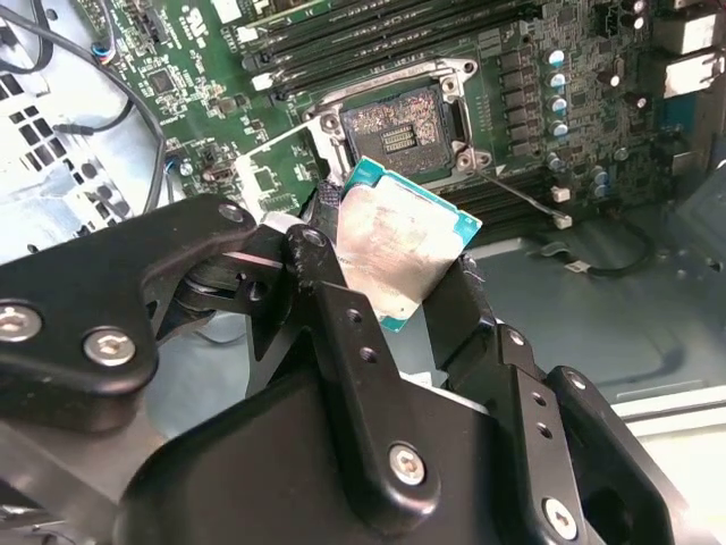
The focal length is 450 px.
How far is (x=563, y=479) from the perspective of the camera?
75 millimetres

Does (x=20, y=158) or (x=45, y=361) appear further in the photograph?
(x=20, y=158)

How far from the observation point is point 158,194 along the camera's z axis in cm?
25.4

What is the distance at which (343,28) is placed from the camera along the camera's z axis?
0.236 metres

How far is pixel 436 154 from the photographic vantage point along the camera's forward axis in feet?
0.902

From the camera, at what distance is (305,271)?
99 millimetres

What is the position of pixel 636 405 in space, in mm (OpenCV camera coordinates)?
(116, 57, 188)

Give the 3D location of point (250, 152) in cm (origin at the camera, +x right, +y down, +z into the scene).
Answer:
(-6.8, -7.3, 27.8)

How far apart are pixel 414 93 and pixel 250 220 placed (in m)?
0.182

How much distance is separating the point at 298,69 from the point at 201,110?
6.5 cm

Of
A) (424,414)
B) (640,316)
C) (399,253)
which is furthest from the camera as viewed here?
(640,316)

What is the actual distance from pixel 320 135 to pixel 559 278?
0.551ft

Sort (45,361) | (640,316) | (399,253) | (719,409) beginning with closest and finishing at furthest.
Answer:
(45,361) < (399,253) < (719,409) < (640,316)

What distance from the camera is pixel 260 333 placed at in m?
0.107

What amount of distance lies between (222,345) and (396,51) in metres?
0.221

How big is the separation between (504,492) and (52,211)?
230mm

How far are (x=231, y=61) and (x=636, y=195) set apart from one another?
0.866 ft

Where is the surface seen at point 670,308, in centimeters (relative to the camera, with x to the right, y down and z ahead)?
(15.8, 1.9, 22.8)

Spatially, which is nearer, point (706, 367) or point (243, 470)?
point (243, 470)

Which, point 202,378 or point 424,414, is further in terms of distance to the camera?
point 202,378

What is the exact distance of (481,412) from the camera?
0.091 meters

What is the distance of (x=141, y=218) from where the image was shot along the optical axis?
86 mm

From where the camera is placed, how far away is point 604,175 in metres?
0.276
